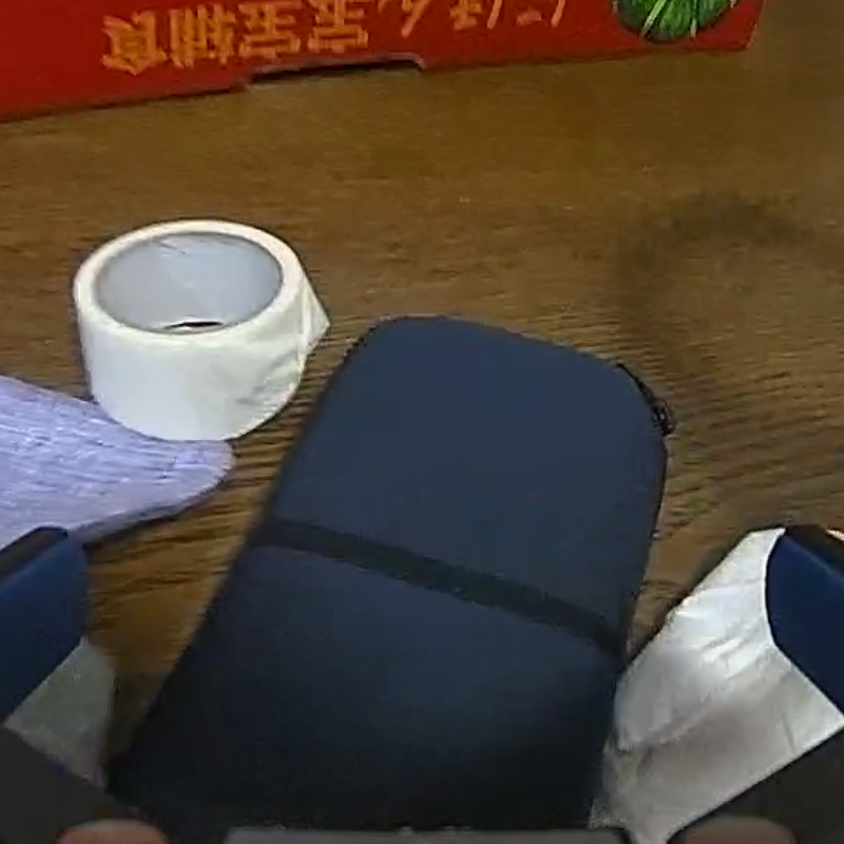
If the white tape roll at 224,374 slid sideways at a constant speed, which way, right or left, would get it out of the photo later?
Right.
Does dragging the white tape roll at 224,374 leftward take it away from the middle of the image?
Yes.
